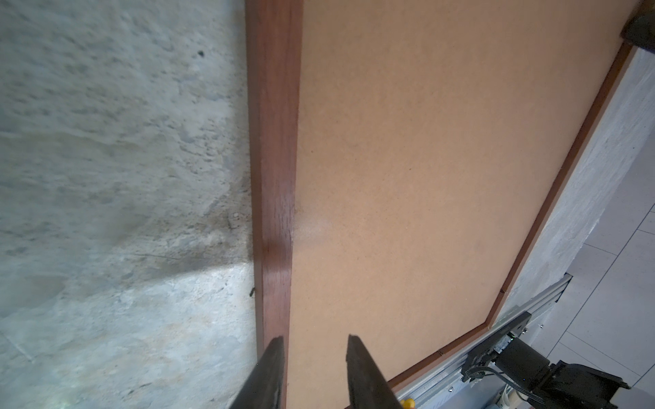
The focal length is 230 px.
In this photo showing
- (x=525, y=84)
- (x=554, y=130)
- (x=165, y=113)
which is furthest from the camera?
(x=554, y=130)

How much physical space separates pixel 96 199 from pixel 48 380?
78 millimetres

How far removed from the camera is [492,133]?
0.546 ft

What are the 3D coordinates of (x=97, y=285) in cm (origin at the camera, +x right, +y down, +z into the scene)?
(-8.5, 2.5, 8.8)

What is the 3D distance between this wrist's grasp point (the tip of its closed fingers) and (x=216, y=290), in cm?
5.5

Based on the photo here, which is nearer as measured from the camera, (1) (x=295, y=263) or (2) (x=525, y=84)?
(1) (x=295, y=263)

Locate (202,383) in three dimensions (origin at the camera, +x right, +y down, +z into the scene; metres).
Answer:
(-0.067, 0.092, 0.133)

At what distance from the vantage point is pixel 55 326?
8.6 cm

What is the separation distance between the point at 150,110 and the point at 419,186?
0.470 feet

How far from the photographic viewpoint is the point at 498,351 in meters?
0.41

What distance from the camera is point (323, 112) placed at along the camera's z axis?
10.0 cm

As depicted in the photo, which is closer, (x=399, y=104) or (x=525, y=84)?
(x=399, y=104)

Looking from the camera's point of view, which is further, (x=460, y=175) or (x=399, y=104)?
(x=460, y=175)

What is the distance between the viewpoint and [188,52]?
7.4cm

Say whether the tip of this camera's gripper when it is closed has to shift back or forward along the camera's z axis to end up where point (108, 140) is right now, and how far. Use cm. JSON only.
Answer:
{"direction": "back", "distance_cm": 2.1}

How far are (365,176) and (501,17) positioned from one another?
0.11 metres

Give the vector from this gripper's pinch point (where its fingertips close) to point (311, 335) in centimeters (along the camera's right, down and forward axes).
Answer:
(-0.4, 2.8, 6.5)

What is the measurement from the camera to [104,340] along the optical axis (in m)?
0.10

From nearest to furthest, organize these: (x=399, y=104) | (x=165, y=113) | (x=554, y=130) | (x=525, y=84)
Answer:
(x=165, y=113) → (x=399, y=104) → (x=525, y=84) → (x=554, y=130)

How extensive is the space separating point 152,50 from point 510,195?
0.932ft

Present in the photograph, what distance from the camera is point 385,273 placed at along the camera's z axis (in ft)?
0.56

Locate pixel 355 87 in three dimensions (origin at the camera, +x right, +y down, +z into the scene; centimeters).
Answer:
(1.7, -5.3, 10.2)

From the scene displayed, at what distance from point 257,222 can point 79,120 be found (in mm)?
64

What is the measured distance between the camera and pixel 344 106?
103 mm

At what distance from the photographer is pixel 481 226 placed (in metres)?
0.22

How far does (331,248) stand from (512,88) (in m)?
0.16

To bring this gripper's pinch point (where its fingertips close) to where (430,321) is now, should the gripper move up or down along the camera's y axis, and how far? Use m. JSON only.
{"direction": "down", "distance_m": 0.060}
